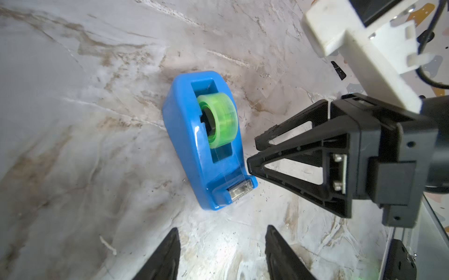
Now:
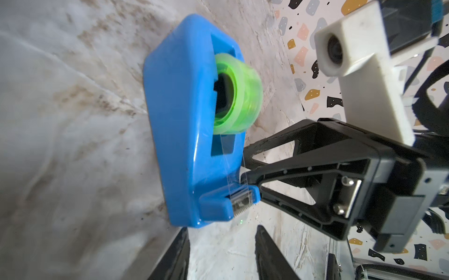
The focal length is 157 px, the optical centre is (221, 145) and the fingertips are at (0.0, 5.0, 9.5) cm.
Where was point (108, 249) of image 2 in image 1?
[133, 207]
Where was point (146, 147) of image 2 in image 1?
[151, 145]
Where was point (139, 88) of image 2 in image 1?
[143, 107]
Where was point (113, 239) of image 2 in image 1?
[135, 202]
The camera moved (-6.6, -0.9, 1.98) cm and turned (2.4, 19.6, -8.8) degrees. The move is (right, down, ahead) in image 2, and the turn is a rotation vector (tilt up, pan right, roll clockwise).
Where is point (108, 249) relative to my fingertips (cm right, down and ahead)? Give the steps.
Same point in image 1: (133, 207)
Lens distortion: small
Without the rotation = (133, 207) rotated by (-2.4, -19.6, 8.8) degrees = (24, 213)
Parallax in x = 24 - 108 = -84 px
Pixels from centre = 24 - 221 = -197 px
Depth = (focal length × move right - pixels from centre × move ahead) / parallax = (157 × (-6.6) - (-197) × 1.98) / (-84) = (-1036.2 - (-390.06)) / (-84) = -646.14 / (-84) = 7.7 cm
Right of the camera ≈ -5.6 cm
Down from the camera ≈ 4.8 cm
From the fingertips = (right, down, depth) - fingertips = (-5.6, 4.8, 7.7) - (0.0, 5.0, 9.5) = (-5.6, -0.2, -1.8) cm
Is that point where the fingertips would close? no
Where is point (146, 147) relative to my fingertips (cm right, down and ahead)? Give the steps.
Same point in image 1: (151, 145)
Lens distortion: small
Without the rotation = (151, 145) rotated by (-2.4, -19.6, 8.8) degrees = (72, 134)
Parallax in x = 72 - 146 = -74 px
Pixels from centre = 72 - 221 = -149 px
Depth = (focal length × move right - pixels from centre × move ahead) / parallax = (157 × (-6.6) - (-149) × 1.98) / (-74) = (-1036.2 - (-295.02)) / (-74) = -741.18 / (-74) = 10.0 cm
Right of the camera = (x - centre x) × depth / focal length = (146 - 221) × 10.0 / 157 = -4.8 cm
Down from the camera = (y - centre y) × depth / focal length = (147 - 145) × 10.0 / 157 = 0.1 cm
From the fingertips = (right, down, depth) - fingertips = (-4.8, 0.1, 10.0) - (0.0, 5.0, 9.5) = (-4.8, -4.9, 0.5) cm
Is that point where the fingertips would close? no
